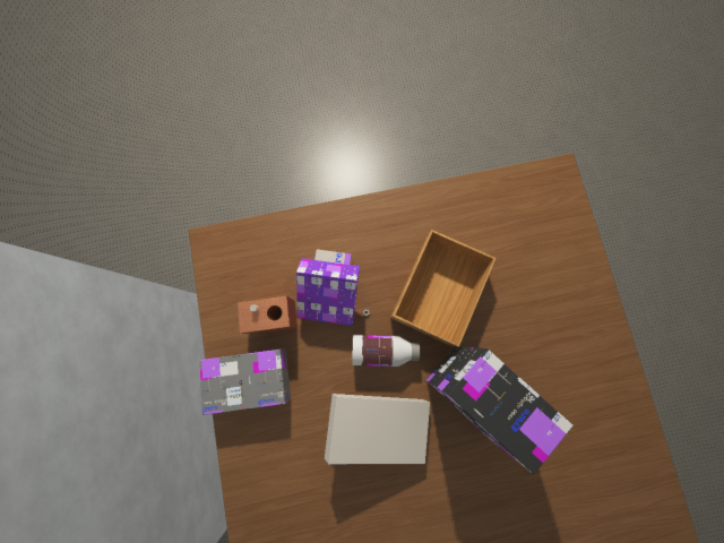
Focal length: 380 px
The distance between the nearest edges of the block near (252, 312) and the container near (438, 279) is 0.165 m.
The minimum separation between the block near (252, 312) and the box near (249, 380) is 0.033 m.
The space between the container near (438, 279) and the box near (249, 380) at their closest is 0.190 m.
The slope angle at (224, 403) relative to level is 0°.
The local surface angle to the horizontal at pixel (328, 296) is 46°.
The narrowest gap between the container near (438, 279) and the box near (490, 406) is 0.006 m.
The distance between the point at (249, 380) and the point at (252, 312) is 0.109 m.
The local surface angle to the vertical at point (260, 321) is 90°.
